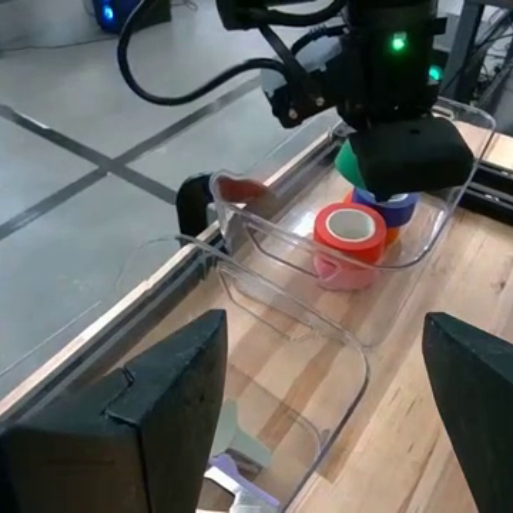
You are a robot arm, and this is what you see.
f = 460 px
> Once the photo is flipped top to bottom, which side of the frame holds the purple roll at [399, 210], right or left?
Right
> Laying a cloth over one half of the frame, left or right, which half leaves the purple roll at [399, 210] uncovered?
Left
